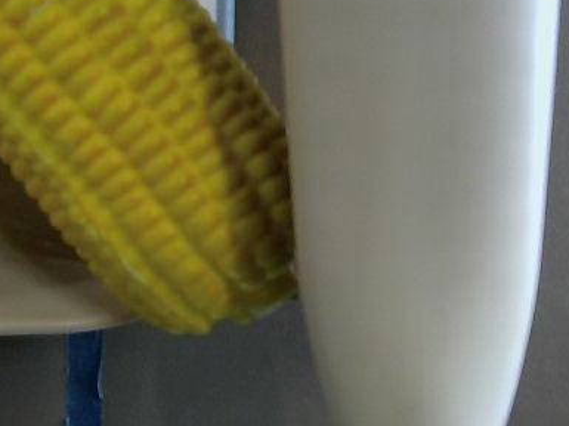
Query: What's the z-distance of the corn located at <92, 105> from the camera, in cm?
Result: 11.3 cm.
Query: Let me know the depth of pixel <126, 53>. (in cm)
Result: 11.5 cm.
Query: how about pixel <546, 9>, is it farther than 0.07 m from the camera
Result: Yes.
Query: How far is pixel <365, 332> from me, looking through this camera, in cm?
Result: 10.6 cm.
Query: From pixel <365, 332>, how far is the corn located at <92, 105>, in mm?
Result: 57 mm.
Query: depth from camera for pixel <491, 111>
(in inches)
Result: 3.9 in.
